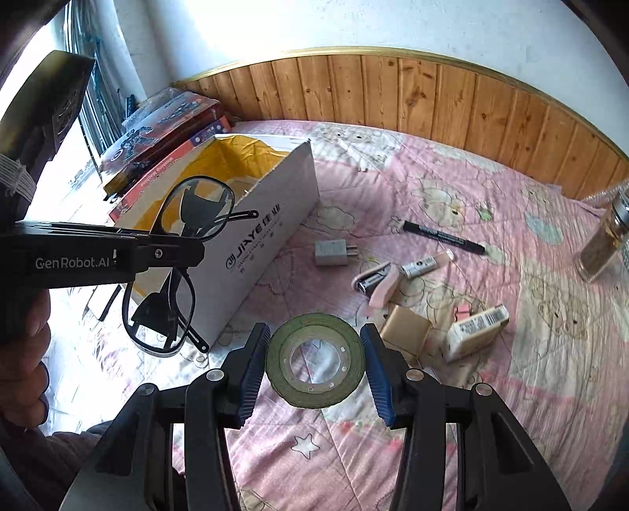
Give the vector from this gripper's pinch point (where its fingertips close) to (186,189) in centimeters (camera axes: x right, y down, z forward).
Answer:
(-10.1, -9.7, 3.5)

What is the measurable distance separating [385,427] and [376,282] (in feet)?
0.56

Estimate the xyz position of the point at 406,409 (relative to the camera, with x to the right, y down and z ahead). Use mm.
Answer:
(30, 46, 65)

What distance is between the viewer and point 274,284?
0.32 meters

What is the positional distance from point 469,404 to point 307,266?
284 millimetres

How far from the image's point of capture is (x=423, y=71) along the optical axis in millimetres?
369

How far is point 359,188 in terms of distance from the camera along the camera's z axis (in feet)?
1.35

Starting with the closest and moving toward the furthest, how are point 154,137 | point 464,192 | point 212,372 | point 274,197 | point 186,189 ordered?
1. point 212,372
2. point 186,189
3. point 274,197
4. point 464,192
5. point 154,137

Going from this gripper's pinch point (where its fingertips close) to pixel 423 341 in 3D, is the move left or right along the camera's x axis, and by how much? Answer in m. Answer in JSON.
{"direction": "right", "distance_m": 0.105}

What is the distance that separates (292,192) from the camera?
316 mm

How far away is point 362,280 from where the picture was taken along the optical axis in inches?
11.38

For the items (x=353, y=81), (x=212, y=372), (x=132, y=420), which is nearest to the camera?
(x=132, y=420)

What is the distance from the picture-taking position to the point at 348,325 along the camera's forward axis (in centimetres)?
11.6

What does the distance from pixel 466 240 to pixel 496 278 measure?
0.07m

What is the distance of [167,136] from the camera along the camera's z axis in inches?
21.13

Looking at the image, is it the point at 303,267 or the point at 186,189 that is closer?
the point at 186,189

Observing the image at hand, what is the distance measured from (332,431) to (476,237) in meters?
0.34

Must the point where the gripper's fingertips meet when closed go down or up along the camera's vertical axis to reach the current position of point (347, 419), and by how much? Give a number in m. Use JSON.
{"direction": "down", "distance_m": 0.122}

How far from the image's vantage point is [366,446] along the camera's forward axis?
193 millimetres

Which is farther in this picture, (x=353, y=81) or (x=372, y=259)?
(x=353, y=81)

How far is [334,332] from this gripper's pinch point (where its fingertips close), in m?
0.02

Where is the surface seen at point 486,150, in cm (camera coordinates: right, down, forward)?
(42.5, -28.7, 43.3)

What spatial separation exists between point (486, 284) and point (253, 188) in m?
0.32

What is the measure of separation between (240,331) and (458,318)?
0.894 ft

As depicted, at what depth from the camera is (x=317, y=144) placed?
0.53 m

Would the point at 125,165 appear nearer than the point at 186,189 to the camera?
No

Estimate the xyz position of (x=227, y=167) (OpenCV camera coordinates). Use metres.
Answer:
(-0.181, -0.206, 0.449)
